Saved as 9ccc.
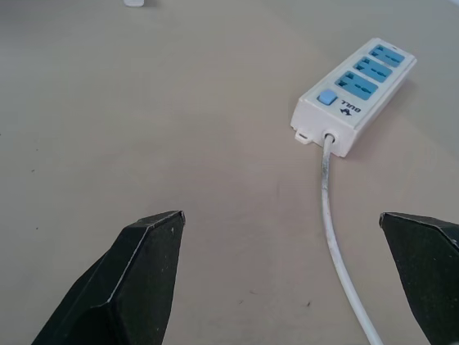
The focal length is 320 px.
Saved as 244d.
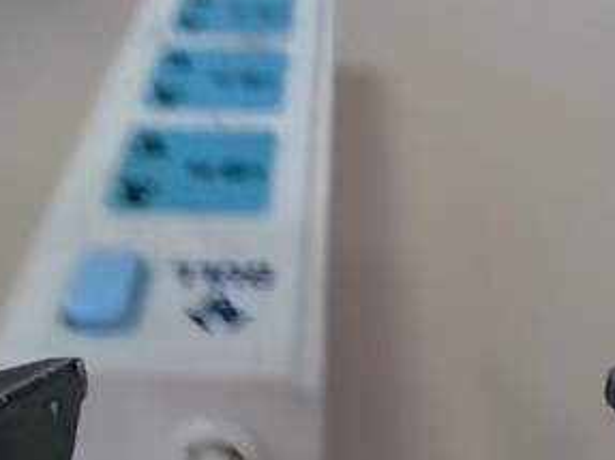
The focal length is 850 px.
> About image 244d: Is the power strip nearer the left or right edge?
left
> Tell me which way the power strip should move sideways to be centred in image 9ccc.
left
